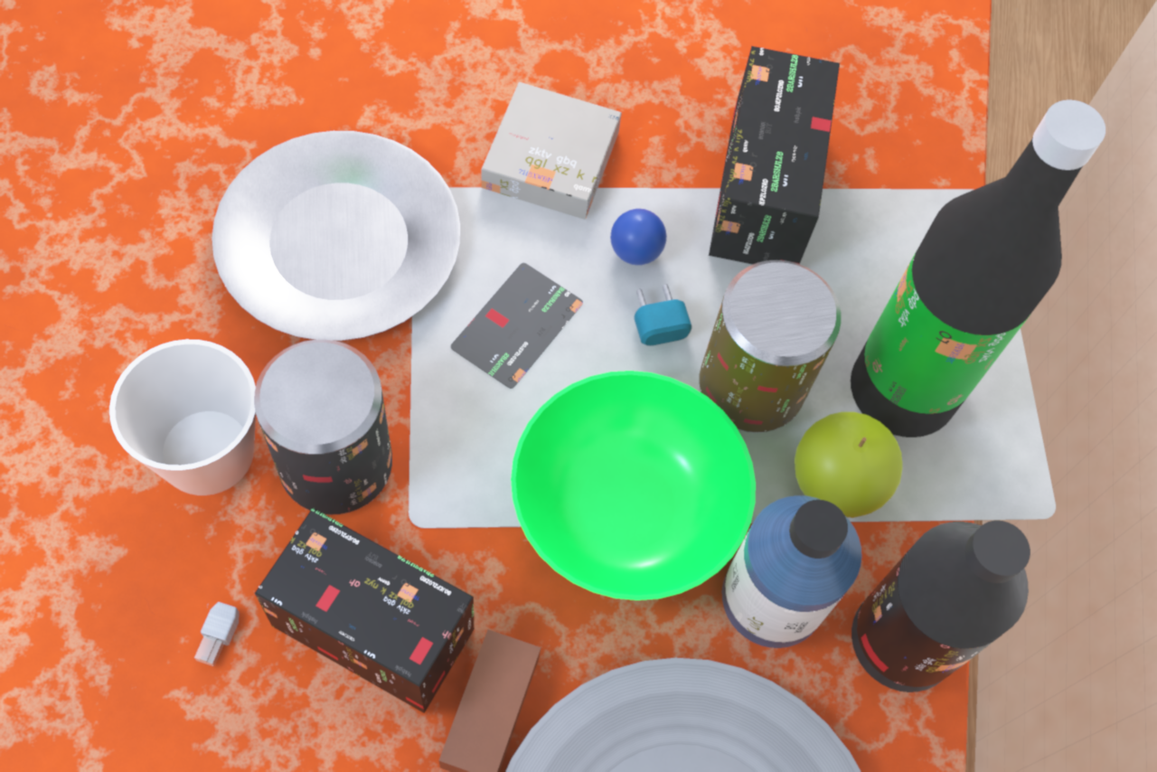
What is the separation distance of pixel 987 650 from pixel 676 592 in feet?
3.096

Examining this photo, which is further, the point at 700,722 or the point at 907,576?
the point at 700,722

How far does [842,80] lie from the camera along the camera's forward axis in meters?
1.048

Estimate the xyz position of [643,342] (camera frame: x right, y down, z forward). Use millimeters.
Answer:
(44, -30, 928)

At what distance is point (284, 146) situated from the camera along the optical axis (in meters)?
0.970

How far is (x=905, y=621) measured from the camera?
759 millimetres

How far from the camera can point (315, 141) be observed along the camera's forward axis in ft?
3.199

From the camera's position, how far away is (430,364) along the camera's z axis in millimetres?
920

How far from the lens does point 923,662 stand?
78.2 centimetres

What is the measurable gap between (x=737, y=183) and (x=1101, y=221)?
0.750 meters

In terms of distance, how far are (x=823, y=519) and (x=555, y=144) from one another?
37.1 cm

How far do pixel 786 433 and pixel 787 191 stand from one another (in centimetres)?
16.3

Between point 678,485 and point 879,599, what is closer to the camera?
point 879,599

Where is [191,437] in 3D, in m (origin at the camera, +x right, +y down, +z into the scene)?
(-0.253, 0.034, 0.883)

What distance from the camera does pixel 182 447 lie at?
2.885 ft

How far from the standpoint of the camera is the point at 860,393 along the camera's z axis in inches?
35.99

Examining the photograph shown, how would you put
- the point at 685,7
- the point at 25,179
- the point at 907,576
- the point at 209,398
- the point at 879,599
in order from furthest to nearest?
the point at 685,7, the point at 25,179, the point at 209,398, the point at 879,599, the point at 907,576
